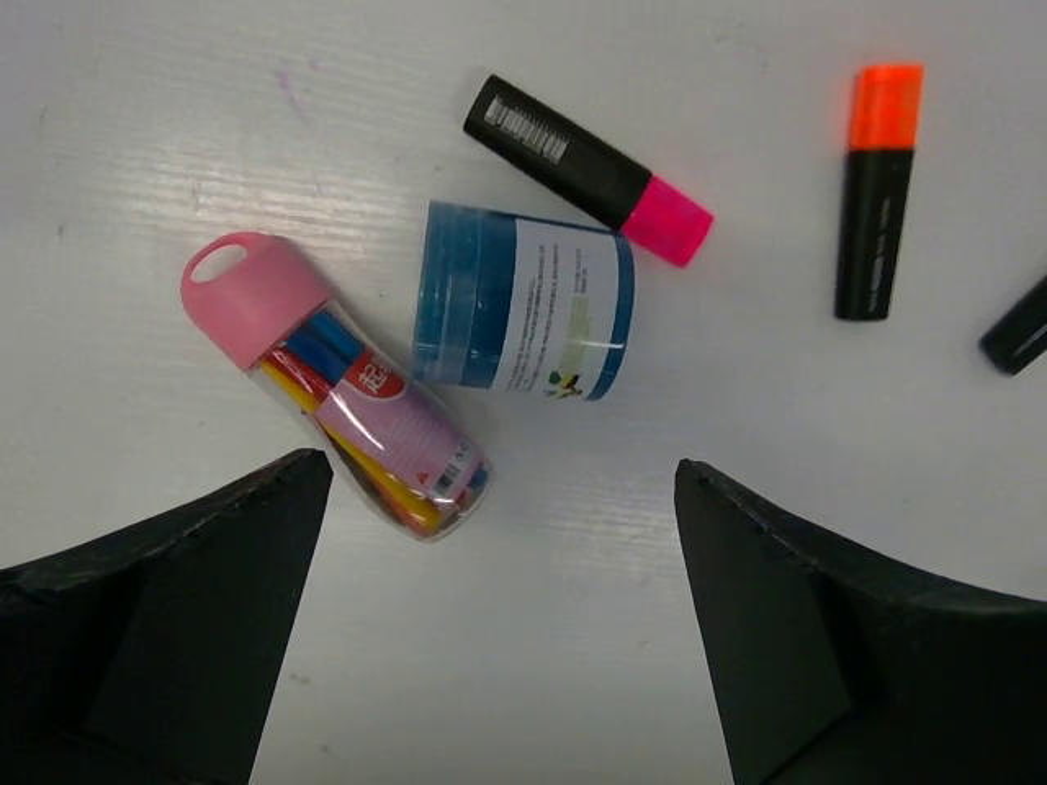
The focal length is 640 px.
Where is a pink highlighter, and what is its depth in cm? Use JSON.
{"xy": [589, 167], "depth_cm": 24.7}
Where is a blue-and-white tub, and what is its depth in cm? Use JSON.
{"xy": [524, 303], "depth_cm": 20.6}
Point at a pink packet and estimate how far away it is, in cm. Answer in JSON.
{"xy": [352, 393], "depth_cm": 22.8}
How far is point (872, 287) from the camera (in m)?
0.279
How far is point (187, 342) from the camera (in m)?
0.253
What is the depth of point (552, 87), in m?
0.252
